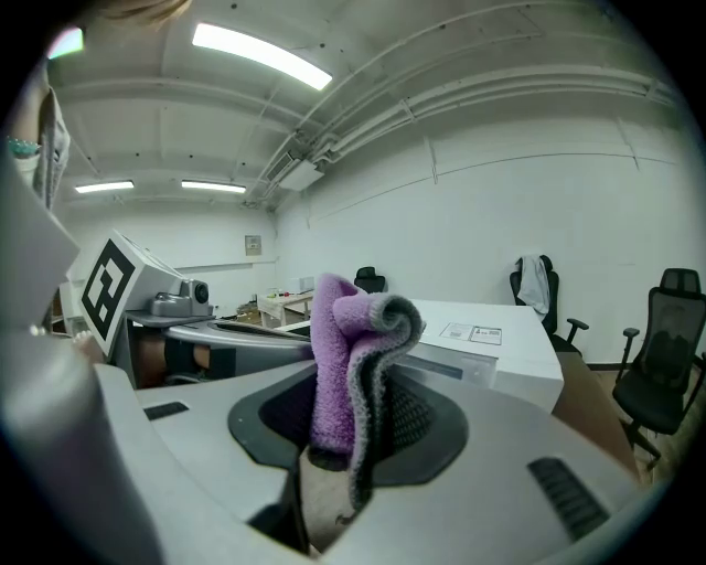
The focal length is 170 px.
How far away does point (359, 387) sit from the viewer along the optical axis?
0.070 meters

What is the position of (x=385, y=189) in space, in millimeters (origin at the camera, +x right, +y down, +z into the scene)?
(444, -1277, 2143)

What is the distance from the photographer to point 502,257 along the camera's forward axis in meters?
1.313

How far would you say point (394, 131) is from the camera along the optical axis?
190.6 centimetres

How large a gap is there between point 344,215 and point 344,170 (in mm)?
841

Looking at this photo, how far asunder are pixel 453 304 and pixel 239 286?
490.0 cm

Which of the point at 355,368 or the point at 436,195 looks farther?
the point at 436,195

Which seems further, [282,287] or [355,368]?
[282,287]

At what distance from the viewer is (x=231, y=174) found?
2738 millimetres

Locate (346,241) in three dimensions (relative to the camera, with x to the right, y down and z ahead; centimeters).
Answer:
(-11.2, -65.4, 271.4)

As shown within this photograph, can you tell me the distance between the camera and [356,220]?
2.538 m

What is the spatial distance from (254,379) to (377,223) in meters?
2.410

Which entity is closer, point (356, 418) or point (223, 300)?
point (356, 418)

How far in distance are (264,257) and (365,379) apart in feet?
16.878

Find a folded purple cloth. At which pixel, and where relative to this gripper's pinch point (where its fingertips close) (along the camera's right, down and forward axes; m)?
[351, 343], offset (0.006, -0.019, -0.020)

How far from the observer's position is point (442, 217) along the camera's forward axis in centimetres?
168.8

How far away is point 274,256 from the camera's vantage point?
468.9cm

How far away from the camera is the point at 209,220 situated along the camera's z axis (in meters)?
3.274
